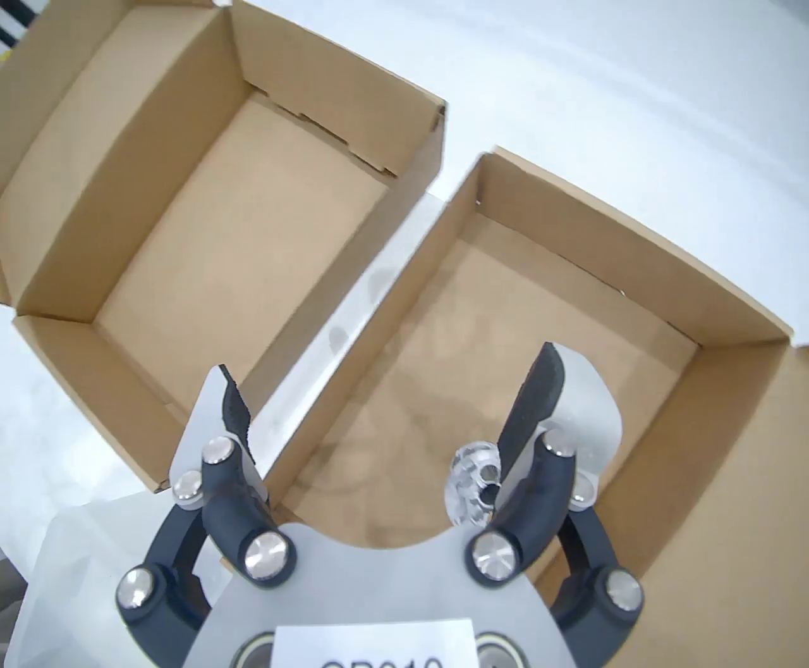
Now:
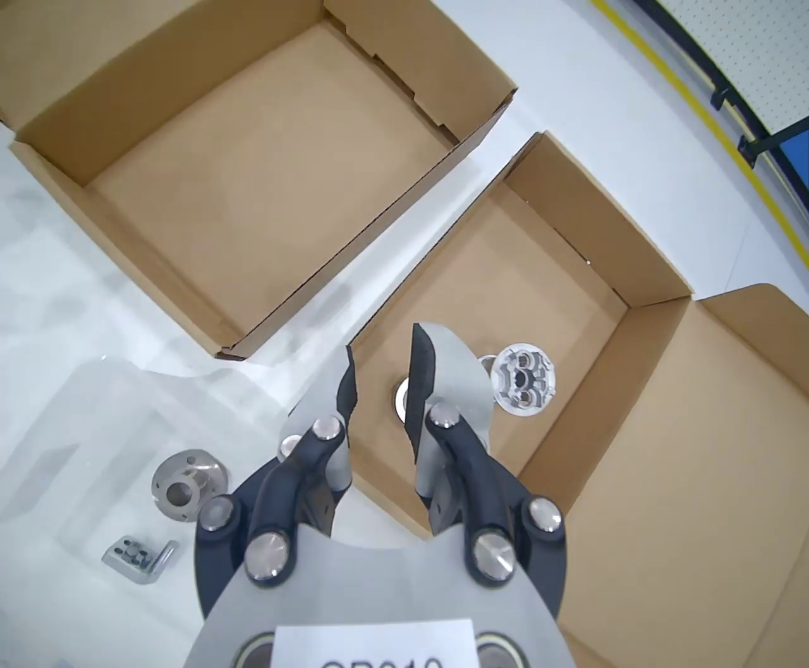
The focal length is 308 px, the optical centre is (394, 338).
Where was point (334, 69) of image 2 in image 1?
[271, 141]
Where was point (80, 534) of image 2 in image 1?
hidden
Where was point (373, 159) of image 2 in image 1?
[319, 230]
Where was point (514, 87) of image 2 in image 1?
[442, 103]
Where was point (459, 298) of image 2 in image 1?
[436, 372]
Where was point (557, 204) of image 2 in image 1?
[549, 227]
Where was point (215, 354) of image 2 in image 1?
[159, 492]
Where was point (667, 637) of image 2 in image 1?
out of view
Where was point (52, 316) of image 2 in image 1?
[87, 435]
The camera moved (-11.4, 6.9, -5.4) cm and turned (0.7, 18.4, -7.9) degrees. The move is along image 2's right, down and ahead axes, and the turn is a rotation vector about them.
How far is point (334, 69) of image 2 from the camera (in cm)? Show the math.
Match in image 1: (271, 141)
Lens distortion: too large to triangulate
Estimated depth ≈ 29.2 cm
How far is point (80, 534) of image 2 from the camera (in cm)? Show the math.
Match in image 1: hidden, so can't triangulate
Estimated depth ≈ 22.5 cm
